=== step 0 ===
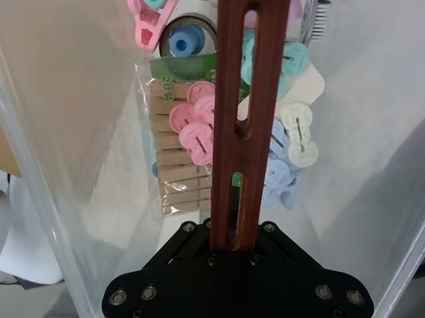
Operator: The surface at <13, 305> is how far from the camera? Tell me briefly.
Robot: 1154 mm or so.
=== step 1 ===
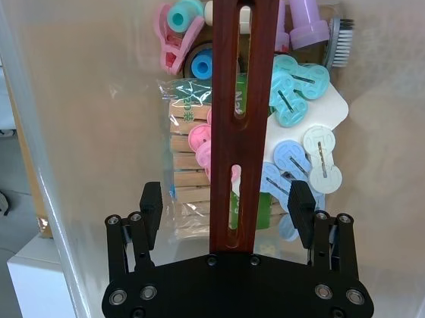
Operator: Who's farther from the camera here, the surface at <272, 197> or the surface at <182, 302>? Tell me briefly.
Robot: The surface at <272, 197> is the more distant one.
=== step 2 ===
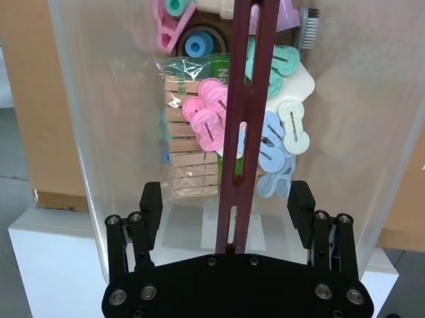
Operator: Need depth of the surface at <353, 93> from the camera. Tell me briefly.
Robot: That's 307 mm.
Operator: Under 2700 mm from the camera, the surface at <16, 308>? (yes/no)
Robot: yes
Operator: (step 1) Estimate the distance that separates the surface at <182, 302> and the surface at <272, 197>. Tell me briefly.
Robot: 195 mm
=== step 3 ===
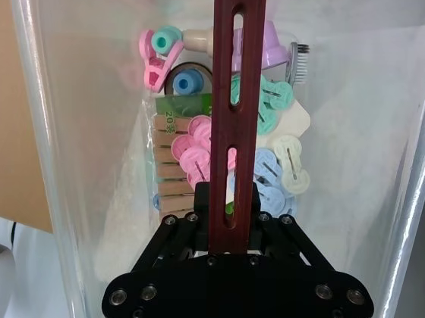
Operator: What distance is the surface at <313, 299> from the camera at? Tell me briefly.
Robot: Looks like 106 mm.
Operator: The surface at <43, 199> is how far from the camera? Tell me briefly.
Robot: About 385 mm from the camera.
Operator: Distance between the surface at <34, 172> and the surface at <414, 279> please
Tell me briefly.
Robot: Approximately 1147 mm.
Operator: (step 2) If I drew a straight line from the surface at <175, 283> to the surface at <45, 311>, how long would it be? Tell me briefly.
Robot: Approximately 457 mm.
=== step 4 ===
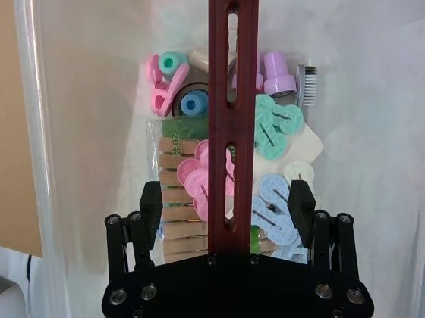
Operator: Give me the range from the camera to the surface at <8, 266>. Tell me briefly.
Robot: Looks like 493 mm.
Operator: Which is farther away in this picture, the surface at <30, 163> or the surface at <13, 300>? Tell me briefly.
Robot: the surface at <13, 300>
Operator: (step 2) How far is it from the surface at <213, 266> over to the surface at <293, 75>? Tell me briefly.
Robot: ~234 mm
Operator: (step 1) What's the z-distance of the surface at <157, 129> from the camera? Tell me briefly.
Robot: Its depth is about 283 mm.
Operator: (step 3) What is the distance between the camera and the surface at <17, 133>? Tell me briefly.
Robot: About 361 mm.
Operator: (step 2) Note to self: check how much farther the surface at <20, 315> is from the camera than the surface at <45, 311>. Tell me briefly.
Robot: My estimate is 822 mm.
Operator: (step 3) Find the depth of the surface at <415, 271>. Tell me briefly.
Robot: Depth: 977 mm.
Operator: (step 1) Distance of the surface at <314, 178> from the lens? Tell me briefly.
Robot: 260 mm.
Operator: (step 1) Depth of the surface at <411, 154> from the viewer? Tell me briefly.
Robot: I'd say 256 mm.
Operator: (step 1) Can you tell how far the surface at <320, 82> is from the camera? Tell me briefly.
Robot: Around 237 mm.
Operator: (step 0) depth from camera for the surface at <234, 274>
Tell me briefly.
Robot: Somewhere near 116 mm.
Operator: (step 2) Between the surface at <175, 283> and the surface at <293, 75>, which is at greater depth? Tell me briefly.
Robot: That's the surface at <293, 75>.
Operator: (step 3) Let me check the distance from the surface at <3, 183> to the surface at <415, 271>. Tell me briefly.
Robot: Approximately 1159 mm.
